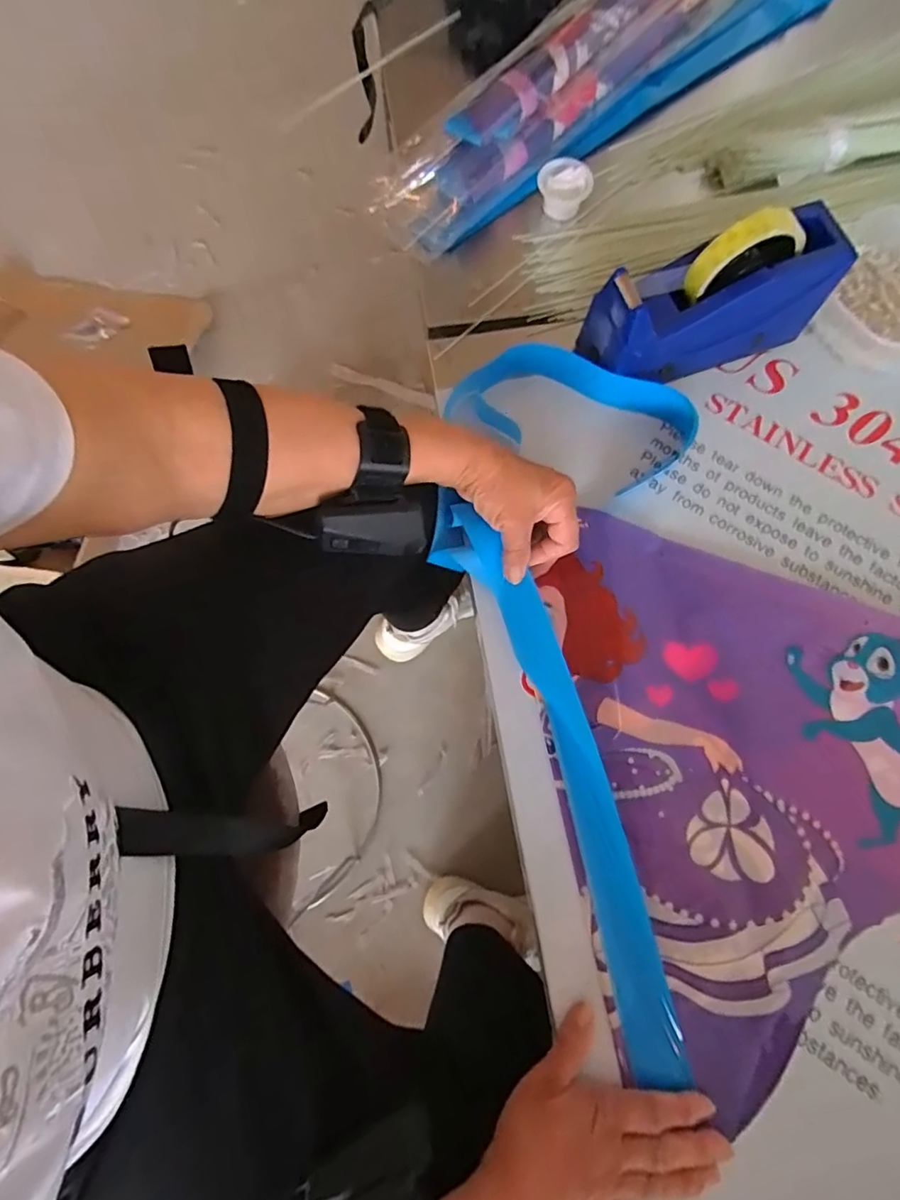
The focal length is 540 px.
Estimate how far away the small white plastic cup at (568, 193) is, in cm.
55.2
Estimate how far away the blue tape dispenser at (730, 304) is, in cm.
46.5
